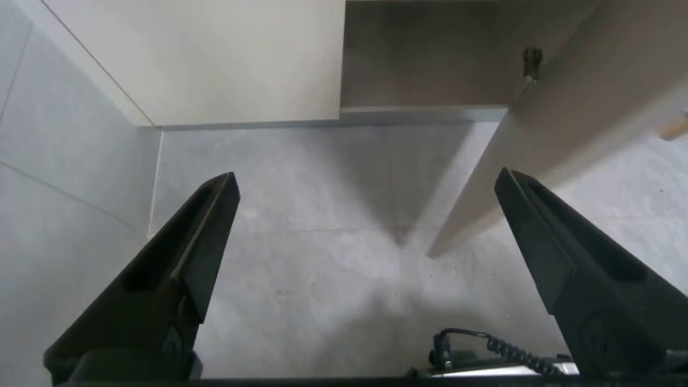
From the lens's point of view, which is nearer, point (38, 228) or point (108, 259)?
point (38, 228)

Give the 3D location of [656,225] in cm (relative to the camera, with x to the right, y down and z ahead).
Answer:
(77.7, 5.7, 82.7)

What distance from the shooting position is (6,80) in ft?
1.421

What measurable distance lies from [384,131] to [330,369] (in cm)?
54.7

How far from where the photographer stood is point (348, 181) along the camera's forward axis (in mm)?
812

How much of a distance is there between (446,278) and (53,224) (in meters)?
0.707

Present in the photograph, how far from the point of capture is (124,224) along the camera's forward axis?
2.214 feet

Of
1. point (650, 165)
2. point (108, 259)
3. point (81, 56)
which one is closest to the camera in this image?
point (81, 56)

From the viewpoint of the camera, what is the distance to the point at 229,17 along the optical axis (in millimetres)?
475

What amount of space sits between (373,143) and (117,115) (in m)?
0.541

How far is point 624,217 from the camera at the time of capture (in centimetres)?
82.7

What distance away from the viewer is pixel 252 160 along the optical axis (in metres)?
0.819

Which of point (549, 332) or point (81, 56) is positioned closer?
point (81, 56)

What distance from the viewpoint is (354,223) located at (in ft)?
2.559

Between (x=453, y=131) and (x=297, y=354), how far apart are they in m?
0.630

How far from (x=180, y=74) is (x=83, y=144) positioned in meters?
0.195

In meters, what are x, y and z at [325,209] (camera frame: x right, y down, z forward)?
(-0.035, 0.018, 0.788)

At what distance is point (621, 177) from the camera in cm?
85.7

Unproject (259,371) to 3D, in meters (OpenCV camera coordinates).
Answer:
(-0.159, 0.334, 0.676)

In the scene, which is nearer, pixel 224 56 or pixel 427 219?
pixel 224 56

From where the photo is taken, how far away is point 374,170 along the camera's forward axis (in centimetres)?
82.3

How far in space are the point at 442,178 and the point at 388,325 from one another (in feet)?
1.171

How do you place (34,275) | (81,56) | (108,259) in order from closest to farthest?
(34,275), (81,56), (108,259)
